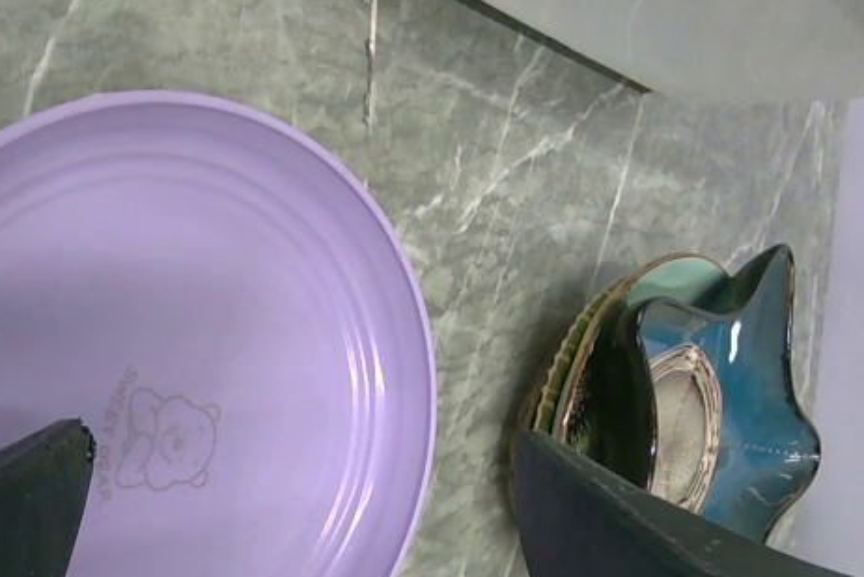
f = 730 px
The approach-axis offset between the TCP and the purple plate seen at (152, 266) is 8 centimetres.
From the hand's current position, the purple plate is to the left.
